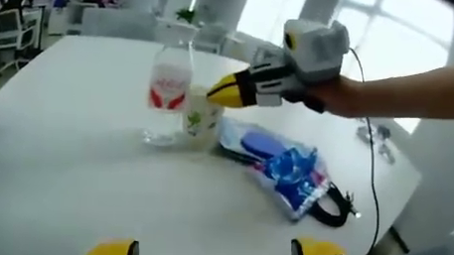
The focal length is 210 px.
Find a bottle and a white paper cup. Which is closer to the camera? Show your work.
Bottle: at (171, 77), depth: about 24.9 cm
White paper cup: at (202, 114), depth: about 30.7 cm
Compare the depths: 24.9 < 30.7
Closer: bottle
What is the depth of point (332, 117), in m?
0.92
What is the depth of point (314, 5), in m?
2.30
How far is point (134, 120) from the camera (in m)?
0.35
